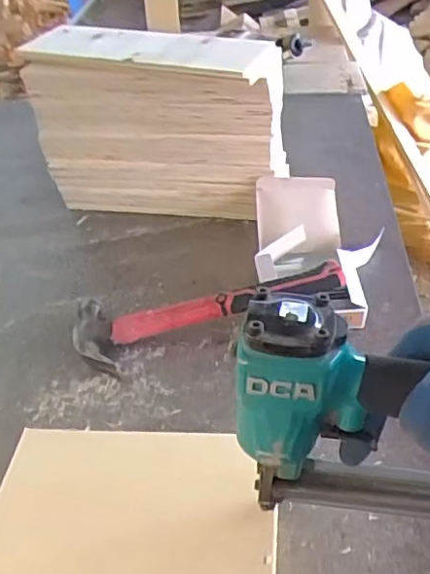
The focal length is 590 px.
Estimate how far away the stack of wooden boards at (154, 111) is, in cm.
90.7
